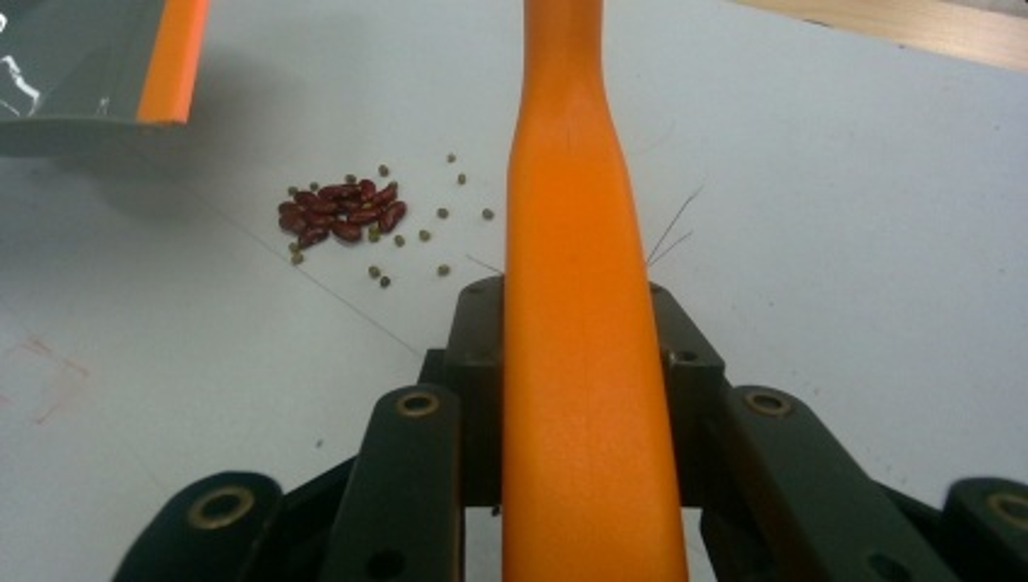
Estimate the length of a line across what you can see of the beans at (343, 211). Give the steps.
Actual size ≈ 5.7 cm
Edge pixels: (279, 225), (398, 200)
Apparent size = sqrt((398 - 279)^2 + (225 - 200)^2) = 122 px
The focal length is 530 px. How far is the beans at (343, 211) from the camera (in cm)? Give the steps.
Depth = focal length * actual size / apparent size = 530 * 5.7 / 122 = 24.8 cm
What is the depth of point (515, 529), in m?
0.07
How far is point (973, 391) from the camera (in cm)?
18.0
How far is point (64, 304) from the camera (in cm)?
23.5
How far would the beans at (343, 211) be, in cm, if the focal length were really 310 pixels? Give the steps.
Depth = focal length * actual size / apparent size = 310 * 5.7 / 122 = 14.5 cm
